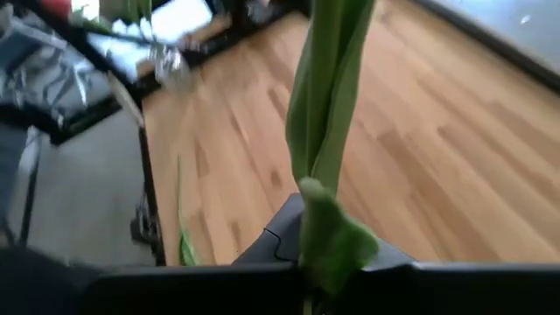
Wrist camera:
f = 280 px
What's the depth of point (242, 202) in this frame? Reply in plain English. Answer: It's 540 mm away.
What's the spatial distance between point (73, 156) and point (217, 96)? Reply in plain English. Answer: I'd say 2118 mm.
Tell me the distance from the viewpoint to point (217, 161). Reply in plain English. Answer: 607 mm from the camera.
